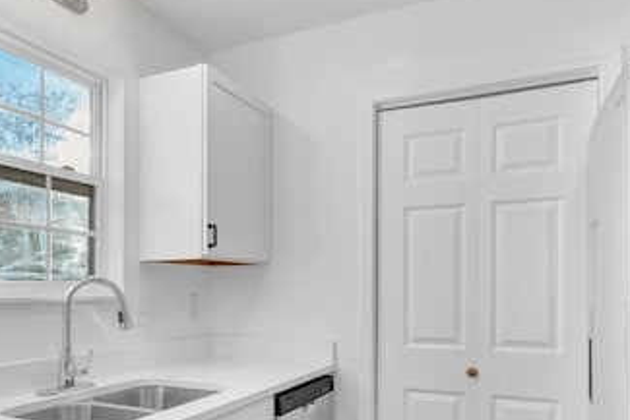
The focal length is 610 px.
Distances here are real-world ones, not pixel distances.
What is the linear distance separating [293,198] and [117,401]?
1342 mm

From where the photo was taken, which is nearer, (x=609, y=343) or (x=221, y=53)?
(x=609, y=343)

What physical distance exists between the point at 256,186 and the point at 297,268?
441mm

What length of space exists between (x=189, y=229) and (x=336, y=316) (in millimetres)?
843

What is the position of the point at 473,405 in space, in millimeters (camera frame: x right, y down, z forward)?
(667, 844, 2671)

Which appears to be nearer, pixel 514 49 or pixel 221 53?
pixel 514 49

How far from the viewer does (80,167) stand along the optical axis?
7.82 feet

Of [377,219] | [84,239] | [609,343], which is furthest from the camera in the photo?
[377,219]

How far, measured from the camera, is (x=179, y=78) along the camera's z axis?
2581 millimetres

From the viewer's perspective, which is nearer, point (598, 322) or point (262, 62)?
point (598, 322)

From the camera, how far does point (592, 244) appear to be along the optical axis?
213 centimetres

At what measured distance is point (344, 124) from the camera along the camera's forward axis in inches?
117

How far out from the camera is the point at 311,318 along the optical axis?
2902 millimetres

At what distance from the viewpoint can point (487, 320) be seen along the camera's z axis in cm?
270

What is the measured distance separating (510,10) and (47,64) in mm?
1884

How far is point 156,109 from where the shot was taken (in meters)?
2.61

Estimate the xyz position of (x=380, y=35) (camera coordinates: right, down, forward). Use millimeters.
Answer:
(272, -776, 2986)

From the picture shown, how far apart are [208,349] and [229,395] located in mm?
1156

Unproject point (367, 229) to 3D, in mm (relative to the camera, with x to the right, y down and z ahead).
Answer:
(222, 97, 2847)

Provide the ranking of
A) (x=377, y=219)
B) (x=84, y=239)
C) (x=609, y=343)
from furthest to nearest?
(x=377, y=219) > (x=84, y=239) > (x=609, y=343)

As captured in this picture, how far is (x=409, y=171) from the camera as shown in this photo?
2.89 meters

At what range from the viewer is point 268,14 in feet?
9.60

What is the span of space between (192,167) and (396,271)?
3.41ft
